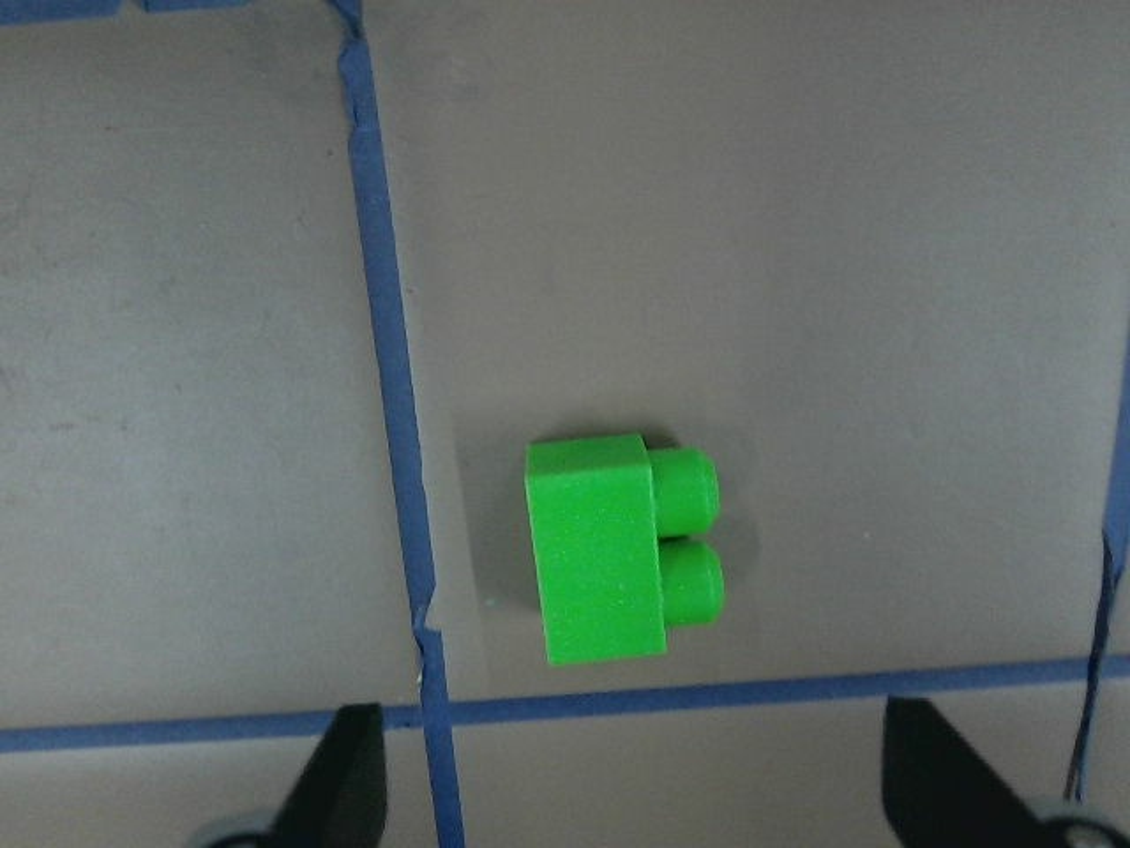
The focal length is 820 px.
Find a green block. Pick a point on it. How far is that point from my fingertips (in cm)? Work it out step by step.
Where the fingertips would meet: at (628, 719), depth ≈ 16.0 cm
Green block: at (613, 504), depth ≈ 24.1 cm
Ahead = object depth − fingertip depth = 24.1 − 16.0 = 8.1 cm
Right of the fingertips ≈ 0.1 cm
Down from the fingertips ≈ -3.4 cm
Total distance = √(ahead² + right² + down²) = √(8.1² + 0.1² + (-3.4)²) = 8.8 cm
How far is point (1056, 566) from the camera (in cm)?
28.4
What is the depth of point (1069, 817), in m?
0.314
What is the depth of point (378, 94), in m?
0.237
